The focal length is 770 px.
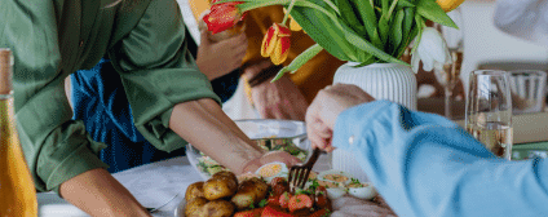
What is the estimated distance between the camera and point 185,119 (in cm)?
130

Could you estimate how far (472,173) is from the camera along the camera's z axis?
641 mm

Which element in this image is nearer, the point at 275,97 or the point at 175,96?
the point at 175,96

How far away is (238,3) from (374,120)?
1.63ft

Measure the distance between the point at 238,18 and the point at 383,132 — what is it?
51 centimetres

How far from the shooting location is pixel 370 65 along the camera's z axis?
1167 mm

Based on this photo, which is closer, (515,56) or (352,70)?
(352,70)

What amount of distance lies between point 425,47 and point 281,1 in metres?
0.23

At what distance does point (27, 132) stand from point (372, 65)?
497 mm

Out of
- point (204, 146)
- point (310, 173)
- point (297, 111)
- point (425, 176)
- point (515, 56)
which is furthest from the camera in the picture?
point (515, 56)

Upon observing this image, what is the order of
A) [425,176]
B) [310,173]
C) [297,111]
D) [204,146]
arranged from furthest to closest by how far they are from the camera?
[297,111], [204,146], [310,173], [425,176]

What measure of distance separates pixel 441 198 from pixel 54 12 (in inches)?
24.3

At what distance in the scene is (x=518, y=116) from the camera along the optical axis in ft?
5.11

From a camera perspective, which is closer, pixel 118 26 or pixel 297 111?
pixel 118 26

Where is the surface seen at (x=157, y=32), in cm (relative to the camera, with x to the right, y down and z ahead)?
(-20, -13, 132)

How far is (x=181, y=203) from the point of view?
3.47 feet

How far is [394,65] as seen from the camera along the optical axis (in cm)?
117

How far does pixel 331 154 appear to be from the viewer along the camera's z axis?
52.9 inches

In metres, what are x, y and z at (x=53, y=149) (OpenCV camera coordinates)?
(-0.27, 0.05, 0.97)

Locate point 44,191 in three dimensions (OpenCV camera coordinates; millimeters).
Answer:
(-319, 116, 1114)

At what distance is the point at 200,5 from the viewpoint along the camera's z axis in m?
2.06

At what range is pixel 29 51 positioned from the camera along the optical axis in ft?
3.20

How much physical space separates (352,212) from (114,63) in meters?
0.59
